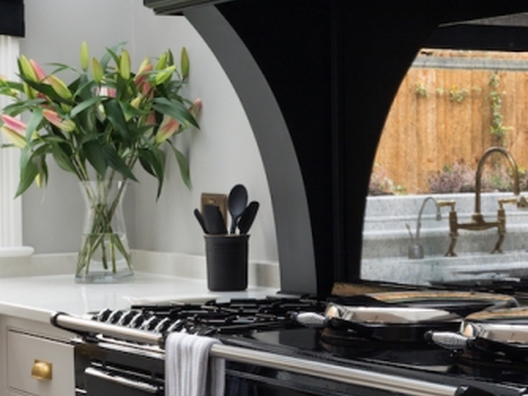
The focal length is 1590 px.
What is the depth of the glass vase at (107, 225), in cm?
450.4
